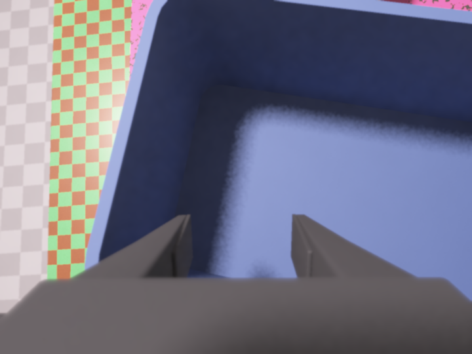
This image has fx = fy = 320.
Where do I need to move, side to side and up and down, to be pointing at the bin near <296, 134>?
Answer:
Right by 1.3 in, up by 1.1 in
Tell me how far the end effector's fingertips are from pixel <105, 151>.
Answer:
5.1 in
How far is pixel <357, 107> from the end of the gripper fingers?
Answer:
4.8 in
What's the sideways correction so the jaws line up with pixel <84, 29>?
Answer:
Left by 4.3 in
